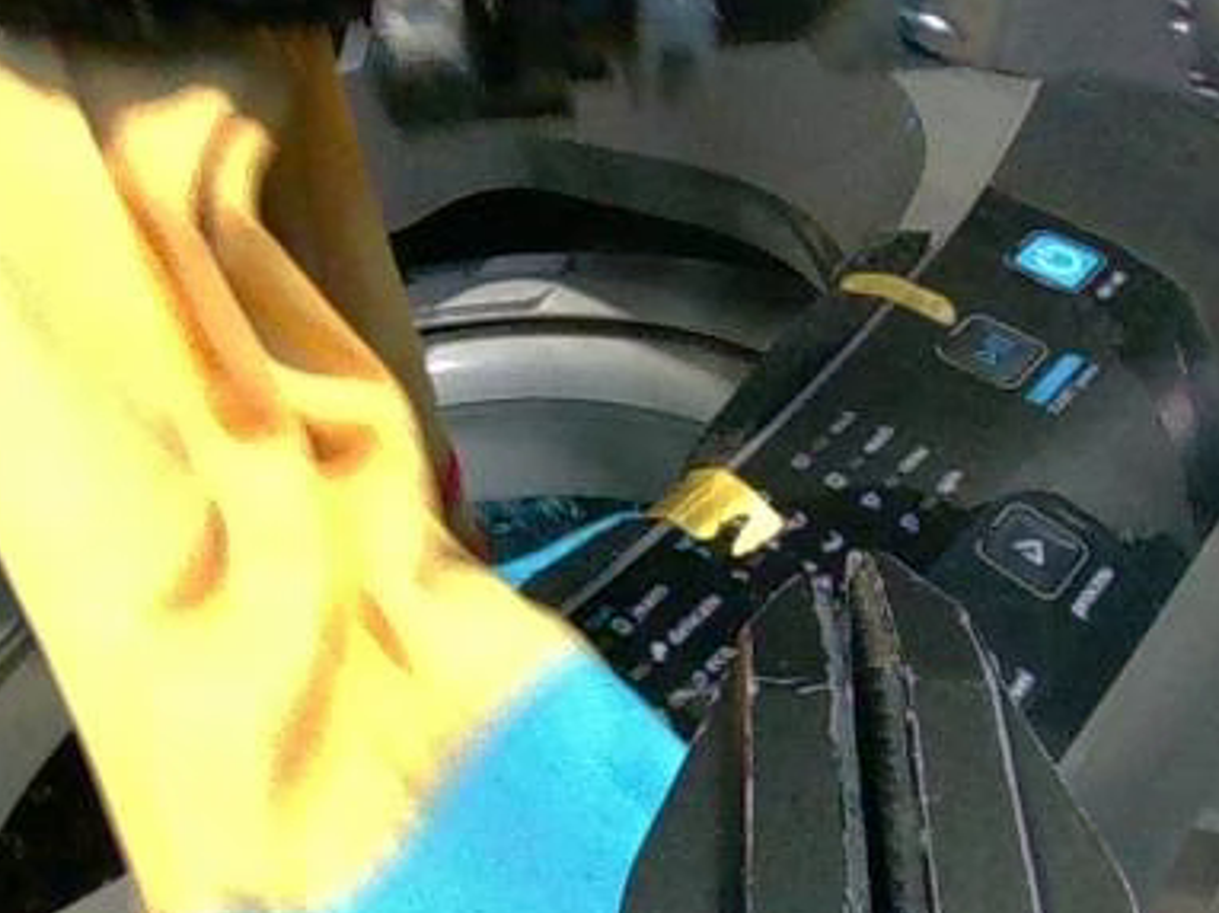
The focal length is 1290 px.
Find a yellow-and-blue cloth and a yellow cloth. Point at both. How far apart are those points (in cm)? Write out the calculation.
Yellow-and-blue cloth: pixel (384, 786), depth ≈ 16.6 cm
Yellow cloth: pixel (186, 448), depth ≈ 17.9 cm
Gap in the image plane ≈ 5.3 cm
Depth gap = 17.9 - 16.6 = 1.3 cm
Distance = √(gap in the image plane² + depth gap²) = √(5.3² + 1.3²) = 5.5 cm
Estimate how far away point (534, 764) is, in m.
0.168
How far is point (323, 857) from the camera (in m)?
0.161
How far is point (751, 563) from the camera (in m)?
0.231
